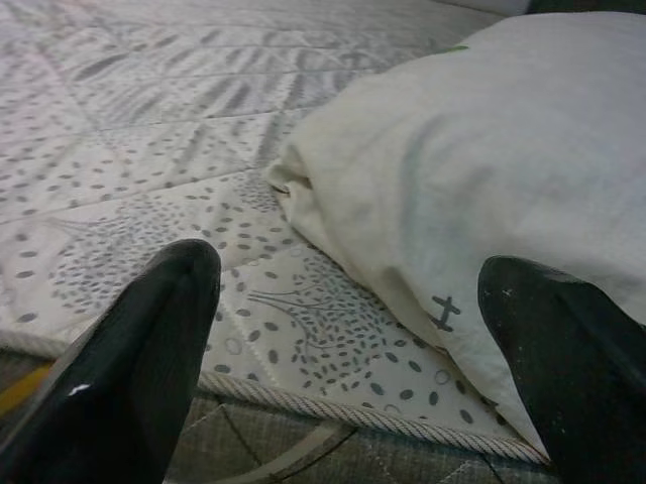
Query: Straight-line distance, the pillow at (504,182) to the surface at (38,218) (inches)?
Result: 11.8
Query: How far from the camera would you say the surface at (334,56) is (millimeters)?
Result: 669
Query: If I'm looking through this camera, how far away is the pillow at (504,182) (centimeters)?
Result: 21.3
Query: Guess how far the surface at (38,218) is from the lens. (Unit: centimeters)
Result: 28.1
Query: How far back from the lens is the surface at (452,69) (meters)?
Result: 0.274
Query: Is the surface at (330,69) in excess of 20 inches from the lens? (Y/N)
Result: Y.
